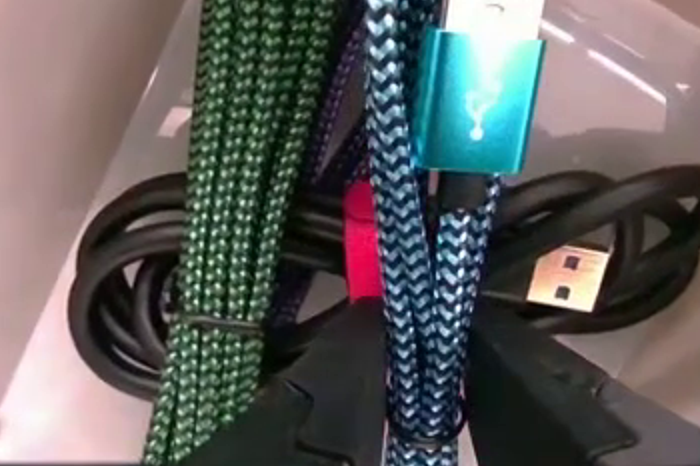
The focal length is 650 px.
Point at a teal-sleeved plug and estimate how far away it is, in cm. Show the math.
Location: (483, 51)
Opposite edges: (424, 38), (543, 54)
Apparent span = sqrt((543 - 424)**2 + (54 - 38)**2) = 120 px
Physical span ~ 1.6 cm
Distance = focal length * physical span / apparent span = 650 * 1.6 / 120 = 8.7 cm
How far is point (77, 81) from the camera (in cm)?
12.0
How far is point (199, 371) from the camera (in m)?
0.105
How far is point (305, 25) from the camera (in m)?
0.104
